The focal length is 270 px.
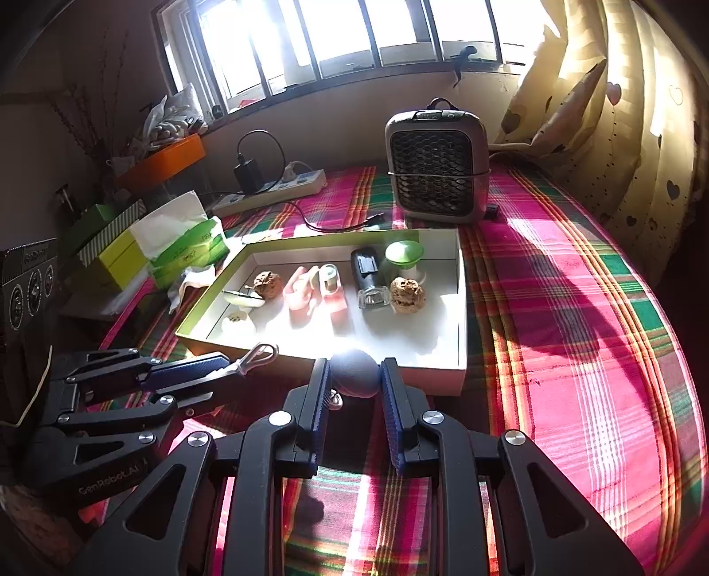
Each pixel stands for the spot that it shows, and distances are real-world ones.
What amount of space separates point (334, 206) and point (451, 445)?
39.8cm

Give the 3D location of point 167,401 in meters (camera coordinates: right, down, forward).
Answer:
(-0.088, 0.049, 0.101)

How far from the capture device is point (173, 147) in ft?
1.560

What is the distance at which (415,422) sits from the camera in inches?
3.02

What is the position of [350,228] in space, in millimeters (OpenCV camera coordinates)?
(-2, -88, 342)

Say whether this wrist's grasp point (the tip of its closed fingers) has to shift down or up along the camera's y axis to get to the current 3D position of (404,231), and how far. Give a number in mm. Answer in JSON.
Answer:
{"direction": "up", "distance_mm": 98}

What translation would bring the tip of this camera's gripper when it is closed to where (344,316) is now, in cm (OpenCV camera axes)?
(-0.7, -2.1, 10.5)

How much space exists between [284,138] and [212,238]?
0.375 metres

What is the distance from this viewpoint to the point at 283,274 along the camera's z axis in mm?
300

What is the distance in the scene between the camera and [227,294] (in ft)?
0.794

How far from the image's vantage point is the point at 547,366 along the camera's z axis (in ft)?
0.500

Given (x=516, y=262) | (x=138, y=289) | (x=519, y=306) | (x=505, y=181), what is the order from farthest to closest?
(x=138, y=289) → (x=505, y=181) → (x=516, y=262) → (x=519, y=306)

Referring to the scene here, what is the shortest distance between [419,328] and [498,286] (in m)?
0.086

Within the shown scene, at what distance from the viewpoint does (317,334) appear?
225 mm

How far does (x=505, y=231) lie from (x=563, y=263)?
0.080 meters

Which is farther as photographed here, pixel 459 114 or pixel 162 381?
pixel 459 114

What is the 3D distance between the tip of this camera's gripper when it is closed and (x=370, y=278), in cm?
11.3

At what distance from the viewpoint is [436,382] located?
14.9 cm

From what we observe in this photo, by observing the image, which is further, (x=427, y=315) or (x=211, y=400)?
(x=427, y=315)

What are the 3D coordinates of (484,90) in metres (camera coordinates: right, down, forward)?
(0.283, -0.444, 0.406)

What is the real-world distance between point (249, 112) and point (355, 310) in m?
0.628

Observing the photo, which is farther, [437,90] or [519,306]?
[437,90]

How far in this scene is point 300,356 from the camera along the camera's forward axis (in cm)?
16.4

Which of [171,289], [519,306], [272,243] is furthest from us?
[171,289]

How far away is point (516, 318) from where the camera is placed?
7.45 inches

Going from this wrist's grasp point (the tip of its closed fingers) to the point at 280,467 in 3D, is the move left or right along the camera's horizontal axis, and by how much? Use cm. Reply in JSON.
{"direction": "left", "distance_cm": 2.1}

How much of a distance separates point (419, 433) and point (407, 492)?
0.282 ft
